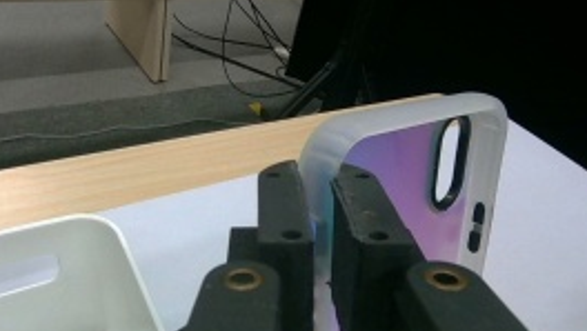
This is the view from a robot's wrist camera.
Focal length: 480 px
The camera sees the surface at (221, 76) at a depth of 188 cm.
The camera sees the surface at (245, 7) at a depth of 181 cm.
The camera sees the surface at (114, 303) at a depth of 25 cm.
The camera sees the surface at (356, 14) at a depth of 146 cm.
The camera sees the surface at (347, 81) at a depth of 157 cm.
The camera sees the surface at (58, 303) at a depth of 25 cm.
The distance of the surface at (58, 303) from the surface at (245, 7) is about 169 cm.
